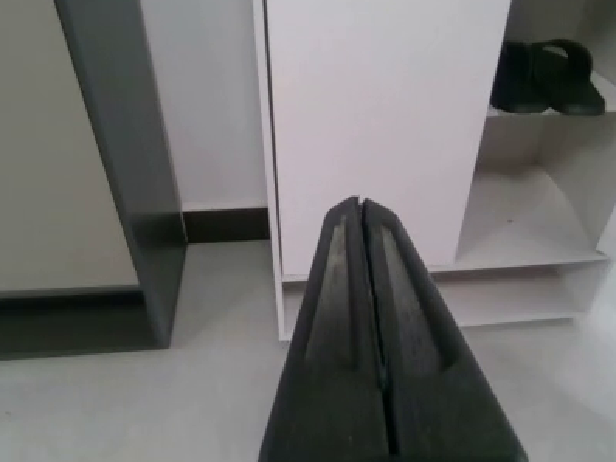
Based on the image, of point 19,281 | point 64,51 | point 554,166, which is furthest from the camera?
point 554,166

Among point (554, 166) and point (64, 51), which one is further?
point (554, 166)

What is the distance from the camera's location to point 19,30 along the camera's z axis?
496 mm

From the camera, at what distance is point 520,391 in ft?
2.495

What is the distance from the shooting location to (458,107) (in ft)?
1.913

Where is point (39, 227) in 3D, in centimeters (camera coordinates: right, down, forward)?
(-33.5, -0.5, 63.9)

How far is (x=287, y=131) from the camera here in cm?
57.7

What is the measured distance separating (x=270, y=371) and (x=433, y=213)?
34.2cm

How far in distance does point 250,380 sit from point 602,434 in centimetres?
51.7

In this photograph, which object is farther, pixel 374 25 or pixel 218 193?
pixel 218 193

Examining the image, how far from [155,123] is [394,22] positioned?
17.46 inches

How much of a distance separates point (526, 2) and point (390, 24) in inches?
15.52

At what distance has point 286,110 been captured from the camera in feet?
1.847

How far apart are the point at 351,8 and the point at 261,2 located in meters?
0.089

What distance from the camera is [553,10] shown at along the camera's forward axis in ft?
2.591

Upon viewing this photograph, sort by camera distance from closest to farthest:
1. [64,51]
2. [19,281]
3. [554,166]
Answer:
[64,51] → [19,281] → [554,166]

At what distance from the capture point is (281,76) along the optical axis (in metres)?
0.539

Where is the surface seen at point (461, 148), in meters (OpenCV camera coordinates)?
(0.187, -0.101, 0.616)

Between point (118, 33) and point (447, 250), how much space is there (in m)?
0.521

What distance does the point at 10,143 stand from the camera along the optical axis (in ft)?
1.857

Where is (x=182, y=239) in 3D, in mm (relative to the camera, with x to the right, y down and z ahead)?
(-237, 16, 965)

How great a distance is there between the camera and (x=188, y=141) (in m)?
0.892

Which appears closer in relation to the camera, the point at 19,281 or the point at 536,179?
the point at 19,281
